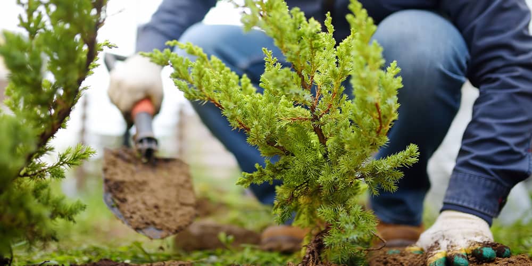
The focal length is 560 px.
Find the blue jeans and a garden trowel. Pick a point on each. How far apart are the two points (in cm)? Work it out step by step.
Blue jeans: at (417, 97), depth ≈ 88.5 cm
Garden trowel: at (148, 182), depth ≈ 95.6 cm
Gap across the image ≈ 46.5 cm
Depth gap = 95.6 − 88.5 = 7.1 cm
Straight-line distance = √(gap across the image² + depth gap²) = √(46.5² + 7.1²) = 47.0 cm
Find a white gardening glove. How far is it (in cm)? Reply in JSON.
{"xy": [135, 84], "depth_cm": 92.7}
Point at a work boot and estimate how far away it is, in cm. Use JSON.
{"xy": [282, 238], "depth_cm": 100.5}
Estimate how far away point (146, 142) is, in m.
0.95
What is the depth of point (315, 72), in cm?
63.5
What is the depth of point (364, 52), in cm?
56.3
